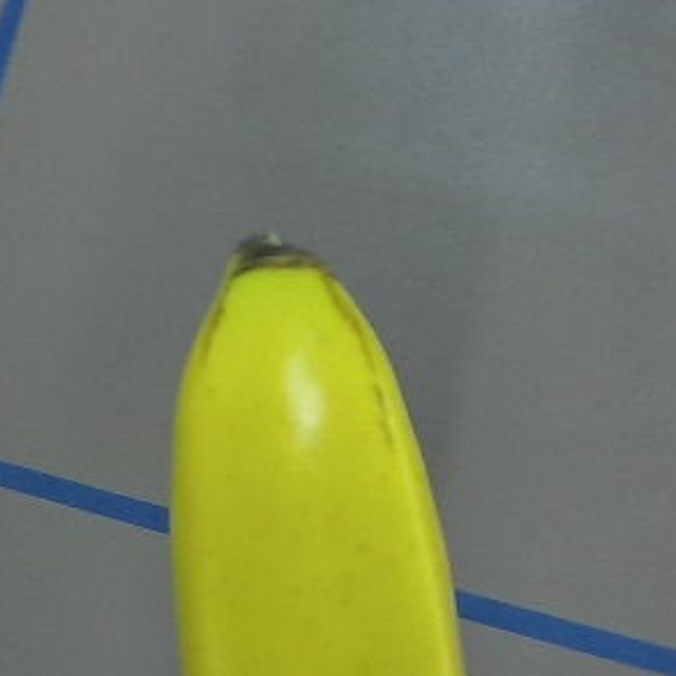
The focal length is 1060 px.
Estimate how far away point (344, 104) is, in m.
0.45
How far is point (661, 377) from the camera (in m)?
0.41
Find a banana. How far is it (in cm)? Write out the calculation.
Pixel: (319, 631)
Endpoints: (174, 539), (435, 513)
Size in the image = √((435 − 174)² + (539 − 513)²) = 262 px
True size ≈ 3.4 cm
Depth = focal length × true size ÷ size in the image = 1060 × 3.4 ÷ 262 = 13.8 cm
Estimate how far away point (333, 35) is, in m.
0.45
